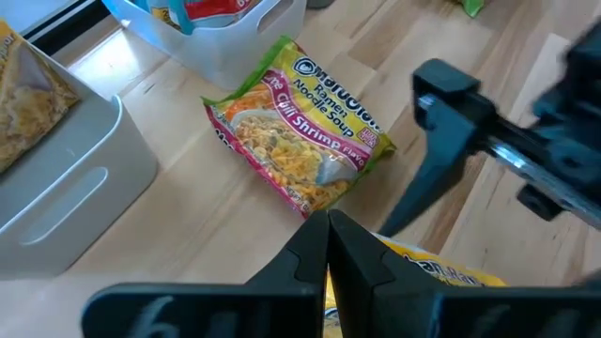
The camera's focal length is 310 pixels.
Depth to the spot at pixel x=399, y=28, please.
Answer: 0.338 m.
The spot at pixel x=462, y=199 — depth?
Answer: 0.258 m.
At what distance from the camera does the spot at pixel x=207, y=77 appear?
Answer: 0.288 m.
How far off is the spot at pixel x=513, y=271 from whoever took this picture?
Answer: 0.236 m.
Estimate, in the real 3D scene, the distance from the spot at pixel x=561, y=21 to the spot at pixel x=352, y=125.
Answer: 0.317 m.
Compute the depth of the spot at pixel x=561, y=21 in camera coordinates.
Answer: 0.355 m.
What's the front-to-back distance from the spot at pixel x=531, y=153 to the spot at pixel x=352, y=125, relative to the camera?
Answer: 0.098 m.
